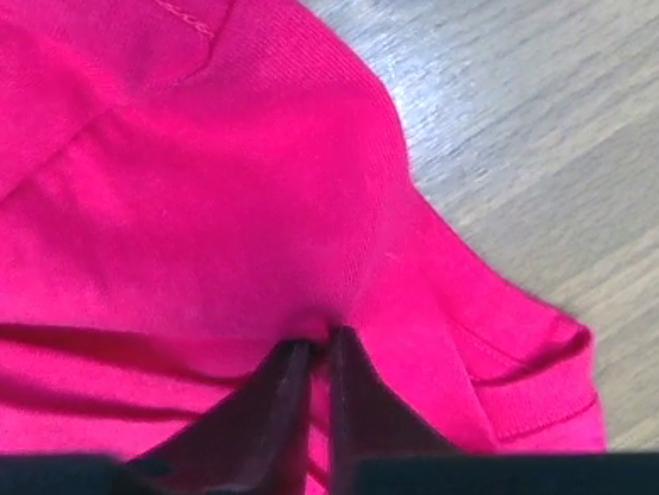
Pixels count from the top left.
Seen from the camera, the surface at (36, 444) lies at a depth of 15.7 centimetres.
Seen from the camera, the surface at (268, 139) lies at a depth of 13.2 centimetres.
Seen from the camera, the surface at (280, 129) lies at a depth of 13.1 centimetres.
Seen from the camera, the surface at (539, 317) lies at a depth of 17.3 centimetres.
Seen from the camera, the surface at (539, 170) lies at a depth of 15.7 centimetres.
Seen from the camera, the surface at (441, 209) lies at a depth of 15.7 centimetres.
